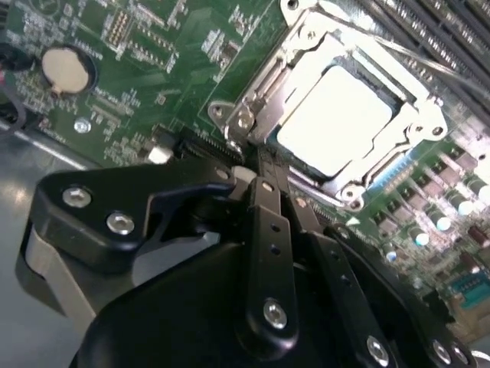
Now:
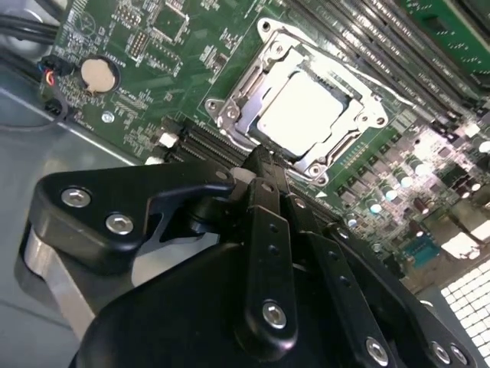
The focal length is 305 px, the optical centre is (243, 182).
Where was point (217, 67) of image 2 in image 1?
[225, 60]
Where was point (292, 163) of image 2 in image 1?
[320, 184]
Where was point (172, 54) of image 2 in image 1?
[165, 42]
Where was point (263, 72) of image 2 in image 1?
[288, 66]
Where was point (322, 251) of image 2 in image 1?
on the gripper
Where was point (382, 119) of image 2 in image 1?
[439, 129]
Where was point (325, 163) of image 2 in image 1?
[362, 185]
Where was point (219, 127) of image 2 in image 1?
[226, 139]
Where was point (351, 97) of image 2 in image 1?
[402, 100]
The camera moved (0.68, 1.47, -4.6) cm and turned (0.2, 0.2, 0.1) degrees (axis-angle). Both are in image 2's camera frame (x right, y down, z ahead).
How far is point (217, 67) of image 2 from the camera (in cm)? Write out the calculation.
Same point in image 1: (225, 60)
Lens distortion: small
Corrected for the turn = (225, 60) rotated by (-0.2, -0.2, -0.1) degrees = (224, 61)
Shift in x = 224 - 217 = 7 px, too small to triangulate
Estimated depth ≈ 18.1 cm
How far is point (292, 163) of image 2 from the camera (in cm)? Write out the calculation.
Same point in image 1: (320, 184)
Lens distortion: small
Corrected for the turn = (320, 184) rotated by (-0.2, -0.2, -0.1) degrees = (319, 185)
Shift in x = 319 - 292 = 27 px
Pixels from centre = 319 - 243 = 76 px
Depth = (focal length · move right - pixels from centre · move ahead) / shift = (305 · 0.68 - 76 · (-4.6)) / 27 = (207.4 - (-349.6)) / 27 = 557 / 27 = 20.6 cm
